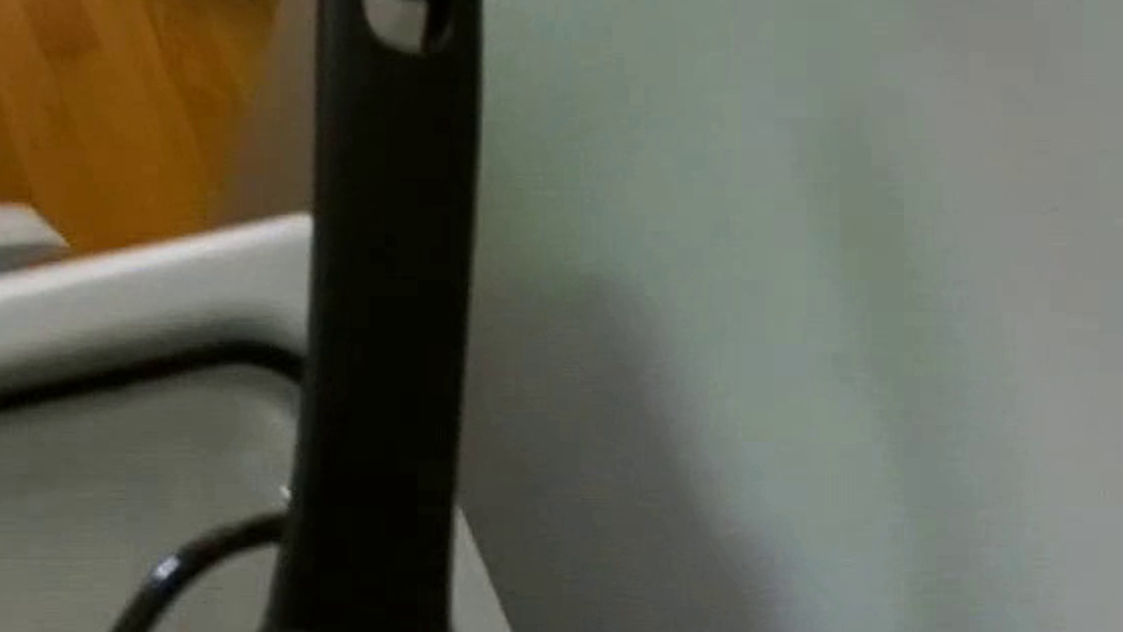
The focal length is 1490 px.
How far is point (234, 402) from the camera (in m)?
0.36
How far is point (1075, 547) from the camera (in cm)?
30.5
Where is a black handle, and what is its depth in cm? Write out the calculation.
Location: (367, 539)
Endpoints: (305, 383), (461, 387)
Span in pixels = √((461 - 305)² + (387 - 383)²) = 156 px
Real span ≈ 2.8 cm
Depth = focal length · real span / span in pixels = 1490 · 2.8 / 156 = 26.7 cm
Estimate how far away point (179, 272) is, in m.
0.36
